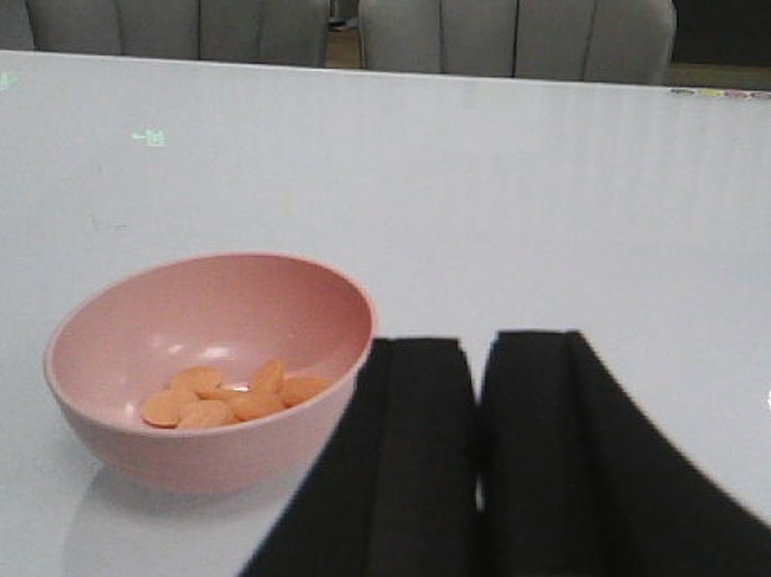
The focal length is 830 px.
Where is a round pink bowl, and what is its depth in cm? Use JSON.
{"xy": [229, 312], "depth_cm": 41.3}
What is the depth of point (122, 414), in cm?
37.4
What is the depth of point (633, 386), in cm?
42.3
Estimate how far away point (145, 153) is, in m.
0.680
